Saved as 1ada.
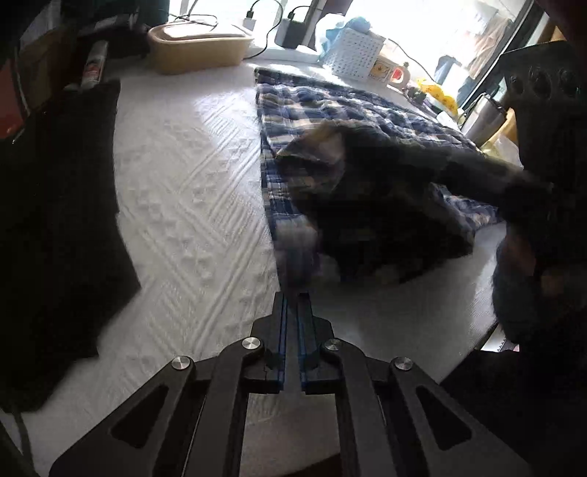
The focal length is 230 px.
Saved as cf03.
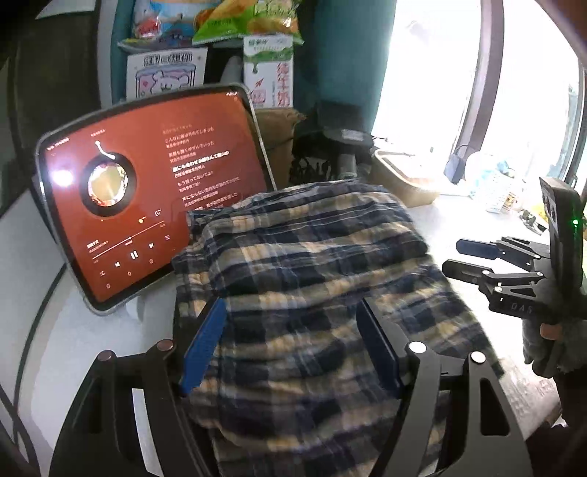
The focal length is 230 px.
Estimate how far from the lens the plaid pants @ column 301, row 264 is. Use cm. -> 15.7
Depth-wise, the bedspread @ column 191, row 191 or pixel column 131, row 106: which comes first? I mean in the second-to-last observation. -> bedspread @ column 191, row 191
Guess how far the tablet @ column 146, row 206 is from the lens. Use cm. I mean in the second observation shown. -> 17.1
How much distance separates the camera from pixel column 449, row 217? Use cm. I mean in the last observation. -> 36.1
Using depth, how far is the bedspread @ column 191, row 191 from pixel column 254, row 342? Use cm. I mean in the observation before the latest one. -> 11.3
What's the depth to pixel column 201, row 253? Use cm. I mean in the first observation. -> 12.6
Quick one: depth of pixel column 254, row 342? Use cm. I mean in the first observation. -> 7.9
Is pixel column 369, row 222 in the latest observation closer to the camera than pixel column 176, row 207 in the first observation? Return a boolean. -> false
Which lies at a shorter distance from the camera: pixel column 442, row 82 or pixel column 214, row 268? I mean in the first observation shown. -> pixel column 214, row 268
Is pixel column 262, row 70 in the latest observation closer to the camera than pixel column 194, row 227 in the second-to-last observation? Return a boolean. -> false
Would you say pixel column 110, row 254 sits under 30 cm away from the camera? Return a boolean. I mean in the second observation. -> true
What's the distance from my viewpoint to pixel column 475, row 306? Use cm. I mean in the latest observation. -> 20.5
